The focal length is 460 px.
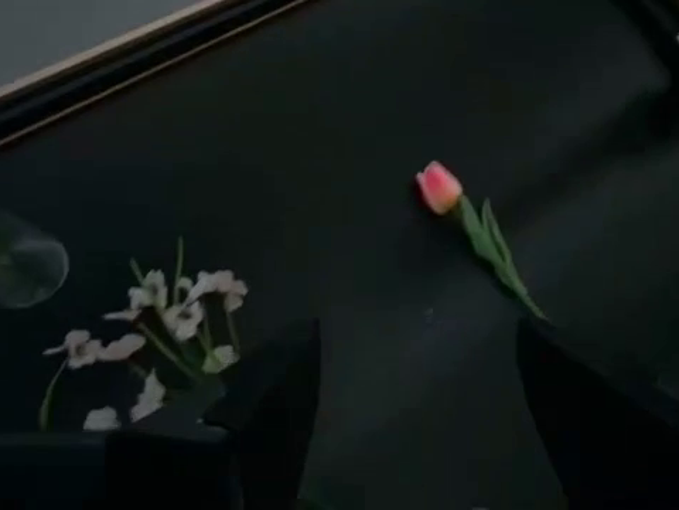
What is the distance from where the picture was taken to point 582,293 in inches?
18.17

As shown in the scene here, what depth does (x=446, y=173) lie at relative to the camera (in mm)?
432

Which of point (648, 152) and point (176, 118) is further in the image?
point (648, 152)

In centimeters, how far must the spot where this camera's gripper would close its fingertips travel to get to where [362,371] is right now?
30.1

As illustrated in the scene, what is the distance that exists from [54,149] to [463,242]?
37.1 centimetres

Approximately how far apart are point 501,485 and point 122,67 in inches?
19.66

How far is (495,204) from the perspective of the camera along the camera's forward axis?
1.540ft

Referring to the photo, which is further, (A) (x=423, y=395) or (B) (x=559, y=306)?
(B) (x=559, y=306)

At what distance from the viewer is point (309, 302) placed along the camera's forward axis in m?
0.405

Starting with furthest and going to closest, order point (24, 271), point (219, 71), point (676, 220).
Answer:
point (676, 220) > point (219, 71) > point (24, 271)

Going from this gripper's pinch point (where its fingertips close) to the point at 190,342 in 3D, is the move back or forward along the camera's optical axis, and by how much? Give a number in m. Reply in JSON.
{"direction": "forward", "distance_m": 0.252}

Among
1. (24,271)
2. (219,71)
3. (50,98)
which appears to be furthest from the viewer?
(219,71)

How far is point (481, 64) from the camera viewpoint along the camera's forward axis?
0.515m

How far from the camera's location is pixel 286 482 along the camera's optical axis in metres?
0.085

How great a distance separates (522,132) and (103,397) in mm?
478

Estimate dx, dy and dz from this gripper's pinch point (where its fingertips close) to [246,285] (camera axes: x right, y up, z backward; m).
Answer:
(-0.098, -0.006, -0.290)

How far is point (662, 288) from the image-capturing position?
1.591ft

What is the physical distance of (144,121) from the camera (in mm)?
420

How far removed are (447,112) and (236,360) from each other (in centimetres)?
33.1

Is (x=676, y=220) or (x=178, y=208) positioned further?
(x=676, y=220)

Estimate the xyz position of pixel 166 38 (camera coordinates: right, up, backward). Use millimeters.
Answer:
(-157, 197, -431)

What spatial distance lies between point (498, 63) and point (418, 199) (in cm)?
21.2

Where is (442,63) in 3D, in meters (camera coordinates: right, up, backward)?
(0.115, 0.215, -0.505)

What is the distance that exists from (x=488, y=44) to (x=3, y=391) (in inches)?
22.44

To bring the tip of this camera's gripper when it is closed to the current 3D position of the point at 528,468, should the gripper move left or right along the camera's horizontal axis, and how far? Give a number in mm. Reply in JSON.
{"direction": "right", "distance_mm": 154}

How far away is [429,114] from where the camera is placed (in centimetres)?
48.3

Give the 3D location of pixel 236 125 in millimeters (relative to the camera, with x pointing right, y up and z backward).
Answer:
(-94, 121, -437)
